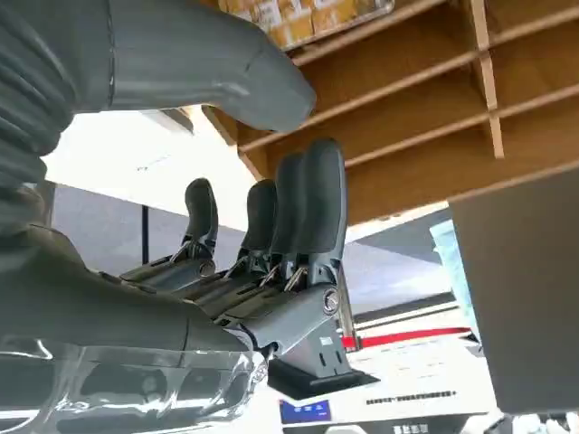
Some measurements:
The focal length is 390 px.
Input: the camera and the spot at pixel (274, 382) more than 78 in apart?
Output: No.
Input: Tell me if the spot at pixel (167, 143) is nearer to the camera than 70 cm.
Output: Yes.
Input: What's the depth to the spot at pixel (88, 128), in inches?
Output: I'd estimate 10.6 in.
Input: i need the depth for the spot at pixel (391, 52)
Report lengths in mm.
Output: 141 mm.
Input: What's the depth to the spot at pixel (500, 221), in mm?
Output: Close to 265 mm.
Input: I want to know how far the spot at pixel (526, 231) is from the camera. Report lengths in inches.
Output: 9.9 in, roughly.
